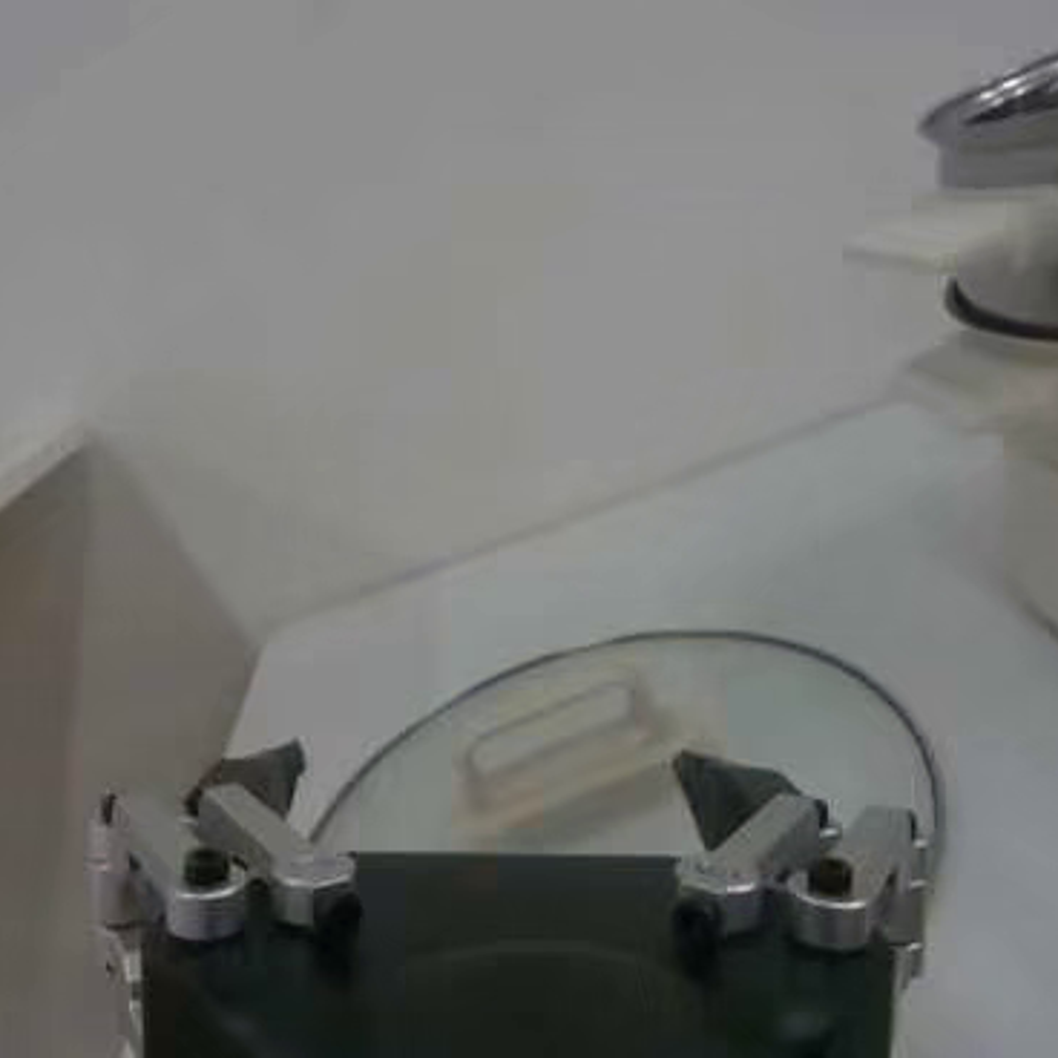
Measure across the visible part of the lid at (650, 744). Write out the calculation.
Actual size ≈ 26.1 cm
Edge pixels: (392, 744), (924, 744)
Size in pixels = 924 − 392 = 532 px
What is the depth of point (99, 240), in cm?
64.0
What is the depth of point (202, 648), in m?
0.752
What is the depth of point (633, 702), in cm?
39.2
